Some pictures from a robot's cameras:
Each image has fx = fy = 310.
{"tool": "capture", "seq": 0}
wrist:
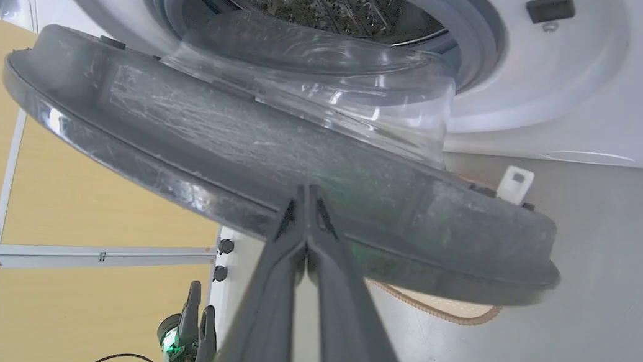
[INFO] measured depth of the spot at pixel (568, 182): 21.8 inches.
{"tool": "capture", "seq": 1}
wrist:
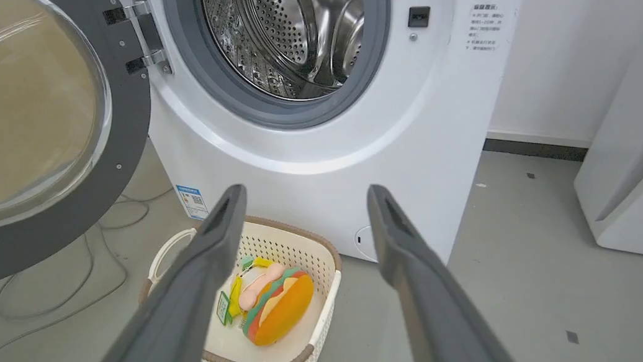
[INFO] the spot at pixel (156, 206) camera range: 34.3 inches.
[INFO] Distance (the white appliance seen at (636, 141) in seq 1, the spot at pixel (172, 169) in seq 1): 35.7 inches.
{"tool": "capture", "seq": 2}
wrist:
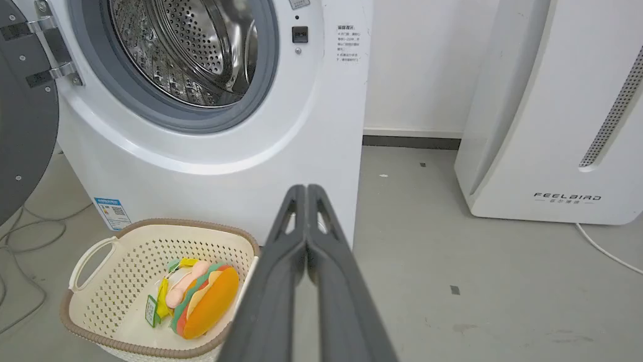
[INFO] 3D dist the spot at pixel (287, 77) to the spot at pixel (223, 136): 6.6 inches.
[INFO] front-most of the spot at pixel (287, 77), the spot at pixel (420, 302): The spot at pixel (287, 77).
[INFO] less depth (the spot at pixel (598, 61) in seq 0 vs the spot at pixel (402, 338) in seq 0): The spot at pixel (598, 61) in seq 0.
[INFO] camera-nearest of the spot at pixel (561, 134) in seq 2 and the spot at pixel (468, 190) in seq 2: The spot at pixel (561, 134) in seq 2.
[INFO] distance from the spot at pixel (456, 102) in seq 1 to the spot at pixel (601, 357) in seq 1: 19.5 inches.
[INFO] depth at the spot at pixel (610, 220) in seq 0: 20.0 inches.
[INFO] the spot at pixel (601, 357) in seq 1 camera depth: 19.8 inches.
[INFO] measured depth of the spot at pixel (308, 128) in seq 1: 19.8 inches.
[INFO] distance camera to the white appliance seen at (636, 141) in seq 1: 22.0 inches.
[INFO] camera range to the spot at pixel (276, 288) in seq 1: 20.8 inches.
